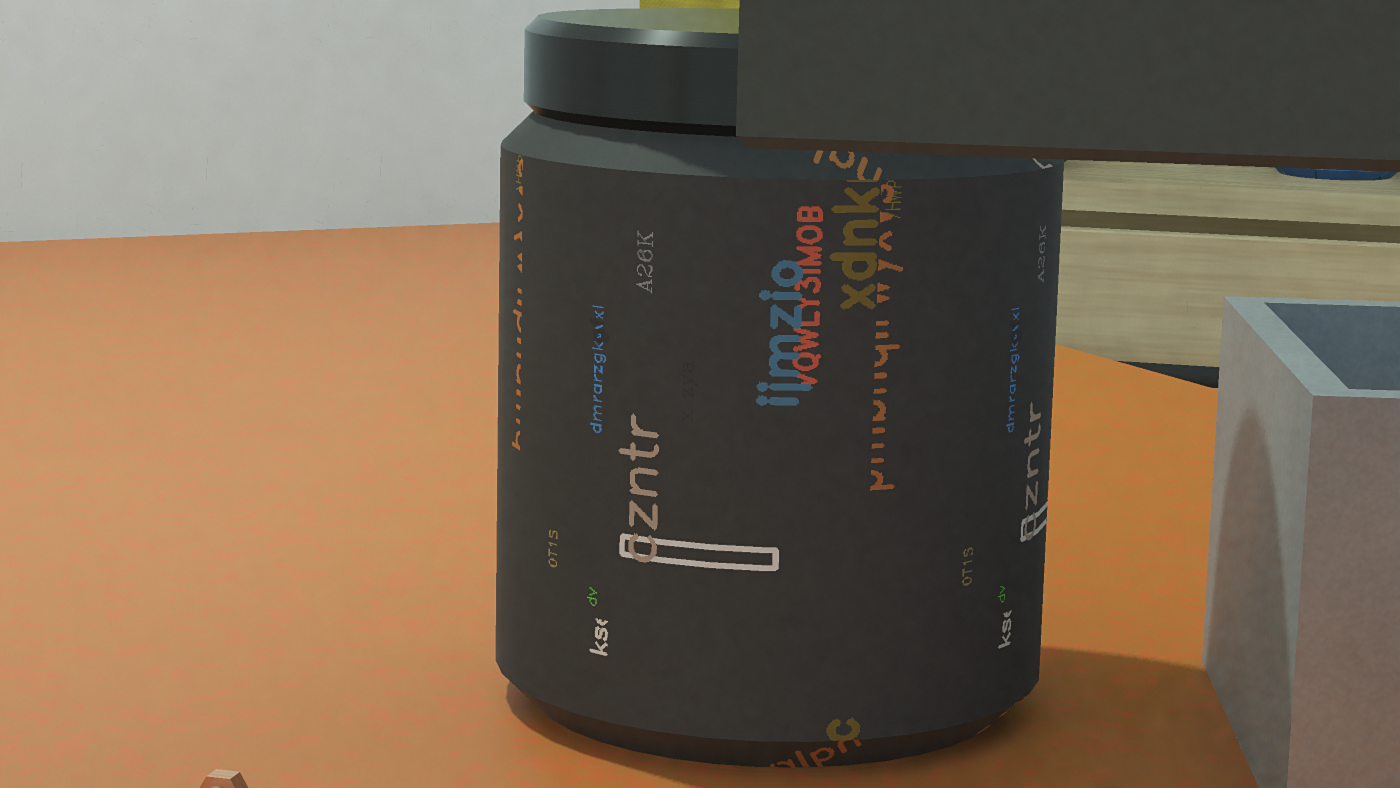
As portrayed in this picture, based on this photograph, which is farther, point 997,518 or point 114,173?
point 114,173

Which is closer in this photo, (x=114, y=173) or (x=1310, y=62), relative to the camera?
(x=1310, y=62)

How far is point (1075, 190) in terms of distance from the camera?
4.960ft

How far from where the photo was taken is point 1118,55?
0.207 metres

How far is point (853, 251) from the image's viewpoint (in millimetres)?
388

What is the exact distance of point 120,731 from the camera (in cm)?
41.8

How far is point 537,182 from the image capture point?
1.331ft

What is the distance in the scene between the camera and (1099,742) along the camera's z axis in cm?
42.4

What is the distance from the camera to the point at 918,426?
0.397 metres

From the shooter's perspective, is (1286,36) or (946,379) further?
(946,379)

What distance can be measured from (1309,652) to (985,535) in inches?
2.15

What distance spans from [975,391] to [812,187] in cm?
4.1

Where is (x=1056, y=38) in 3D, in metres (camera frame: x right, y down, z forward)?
(0.027, -0.027, 0.207)

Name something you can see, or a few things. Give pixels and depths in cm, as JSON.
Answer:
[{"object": "jar", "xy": [762, 415], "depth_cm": 39.2}]

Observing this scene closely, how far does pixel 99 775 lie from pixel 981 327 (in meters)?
0.145

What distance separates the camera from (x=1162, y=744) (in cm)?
42.3

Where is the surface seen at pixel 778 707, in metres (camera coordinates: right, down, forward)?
(0.012, 0.046, 0.400)

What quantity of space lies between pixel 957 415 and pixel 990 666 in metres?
0.041
